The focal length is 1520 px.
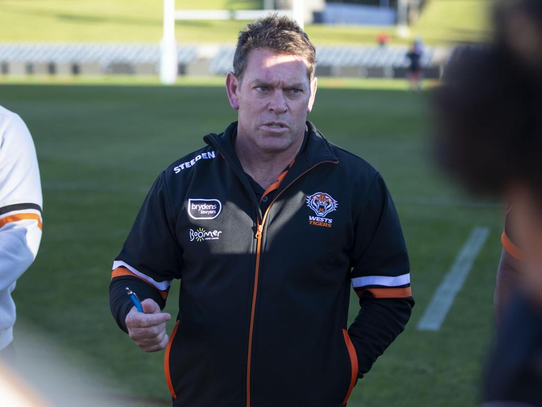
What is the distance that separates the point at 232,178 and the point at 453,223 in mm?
13726

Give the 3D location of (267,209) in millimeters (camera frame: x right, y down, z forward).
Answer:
(-14, 22, 5434)

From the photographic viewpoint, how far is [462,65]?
7.71ft

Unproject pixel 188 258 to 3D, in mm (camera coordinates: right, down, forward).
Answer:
(-299, 201, 5520)

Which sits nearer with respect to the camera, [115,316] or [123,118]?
[115,316]

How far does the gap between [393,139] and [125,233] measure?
57.2 feet

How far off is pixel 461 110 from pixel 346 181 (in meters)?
3.24

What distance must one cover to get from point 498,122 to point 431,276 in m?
12.5

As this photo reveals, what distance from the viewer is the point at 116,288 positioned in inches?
223

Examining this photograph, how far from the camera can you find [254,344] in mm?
5250

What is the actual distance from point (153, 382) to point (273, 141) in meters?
4.80

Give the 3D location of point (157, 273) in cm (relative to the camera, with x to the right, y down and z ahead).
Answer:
(-42, 26, 570)

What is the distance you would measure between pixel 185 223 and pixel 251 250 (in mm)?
296

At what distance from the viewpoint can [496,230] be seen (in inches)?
727

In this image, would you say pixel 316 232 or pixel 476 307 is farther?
pixel 476 307

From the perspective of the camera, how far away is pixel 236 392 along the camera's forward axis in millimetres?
5289

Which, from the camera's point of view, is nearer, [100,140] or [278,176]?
[278,176]

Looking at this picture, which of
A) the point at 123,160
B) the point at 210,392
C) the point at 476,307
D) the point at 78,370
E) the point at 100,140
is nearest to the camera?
the point at 210,392

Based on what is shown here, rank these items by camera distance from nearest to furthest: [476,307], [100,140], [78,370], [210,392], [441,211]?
[210,392] < [78,370] < [476,307] < [441,211] < [100,140]

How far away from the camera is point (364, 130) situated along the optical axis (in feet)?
121

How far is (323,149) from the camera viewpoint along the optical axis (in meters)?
5.62

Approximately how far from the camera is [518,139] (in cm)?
222
